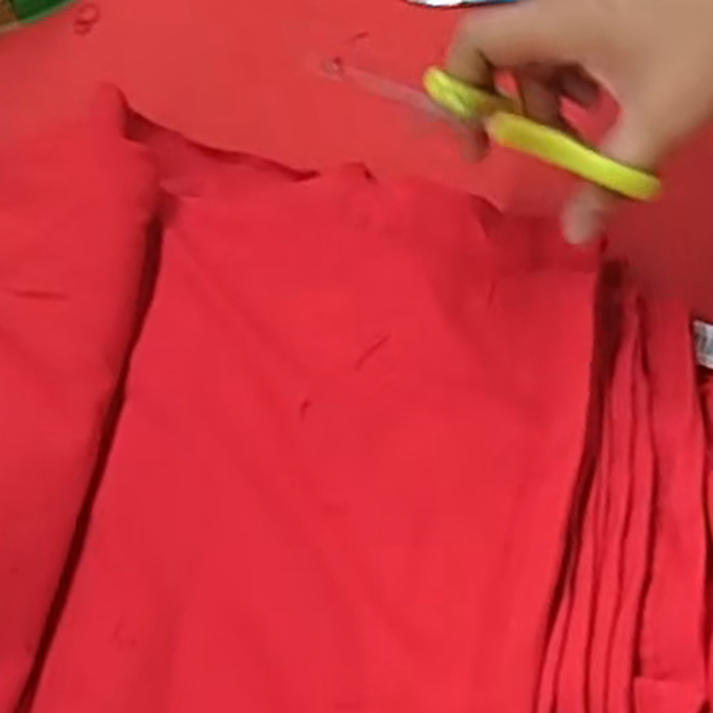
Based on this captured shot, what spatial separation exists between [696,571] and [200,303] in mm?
239

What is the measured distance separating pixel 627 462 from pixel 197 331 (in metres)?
0.195

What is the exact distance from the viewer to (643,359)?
51.0 cm

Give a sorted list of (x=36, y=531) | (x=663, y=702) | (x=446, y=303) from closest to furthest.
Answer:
1. (x=663, y=702)
2. (x=36, y=531)
3. (x=446, y=303)

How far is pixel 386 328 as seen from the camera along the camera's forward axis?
1.645 feet

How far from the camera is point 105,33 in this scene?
0.668 meters

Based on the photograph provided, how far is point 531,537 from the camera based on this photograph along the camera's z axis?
0.450 m

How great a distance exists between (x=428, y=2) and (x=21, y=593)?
401mm

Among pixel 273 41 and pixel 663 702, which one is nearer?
pixel 663 702

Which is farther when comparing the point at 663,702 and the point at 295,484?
the point at 295,484

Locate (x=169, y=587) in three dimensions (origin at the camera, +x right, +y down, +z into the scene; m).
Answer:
(-0.076, 0.094, 0.458)

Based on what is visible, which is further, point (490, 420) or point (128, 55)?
point (128, 55)

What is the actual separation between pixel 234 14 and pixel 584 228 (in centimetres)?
29.0

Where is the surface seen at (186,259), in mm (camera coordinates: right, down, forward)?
(-77, -44, 512)

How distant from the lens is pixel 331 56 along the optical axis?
25.32 inches

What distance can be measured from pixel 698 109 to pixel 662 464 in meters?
0.147

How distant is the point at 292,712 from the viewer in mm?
433

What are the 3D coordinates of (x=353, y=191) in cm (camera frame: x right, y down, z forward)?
(-0.1, -7.9, 53.4)

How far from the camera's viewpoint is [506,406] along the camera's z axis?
48.2 cm

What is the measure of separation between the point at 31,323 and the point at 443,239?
0.620 ft

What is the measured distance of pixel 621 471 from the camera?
1.531 ft

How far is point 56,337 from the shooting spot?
1.561 feet

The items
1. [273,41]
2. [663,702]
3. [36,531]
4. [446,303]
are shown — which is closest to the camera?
[663,702]
